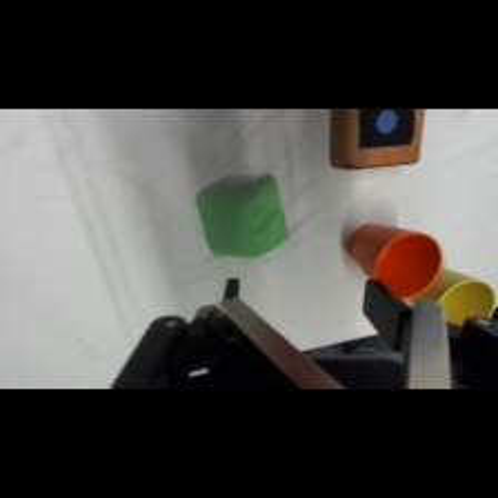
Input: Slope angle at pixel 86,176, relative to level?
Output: 0°
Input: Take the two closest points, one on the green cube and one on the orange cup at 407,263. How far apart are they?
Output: 3.5 in
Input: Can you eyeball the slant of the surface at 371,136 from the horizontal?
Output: 1°
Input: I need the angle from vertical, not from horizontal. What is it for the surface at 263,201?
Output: 54°
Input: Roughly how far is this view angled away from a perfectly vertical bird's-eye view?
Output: 20°
